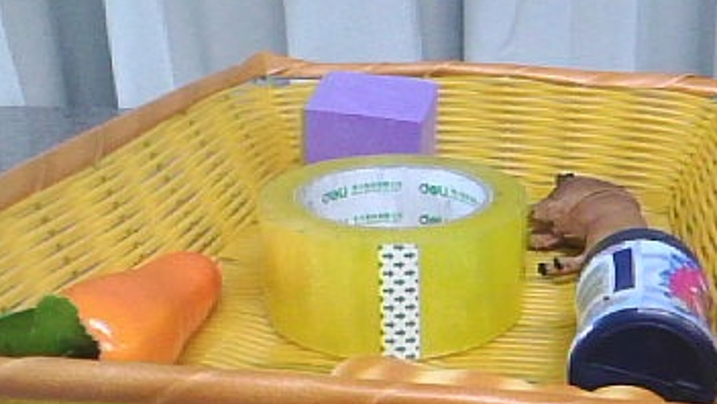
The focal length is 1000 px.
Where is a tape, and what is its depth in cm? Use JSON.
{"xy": [394, 249], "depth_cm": 35.0}
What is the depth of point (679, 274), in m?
0.334
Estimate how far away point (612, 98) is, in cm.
56.2
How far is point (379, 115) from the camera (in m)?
0.482
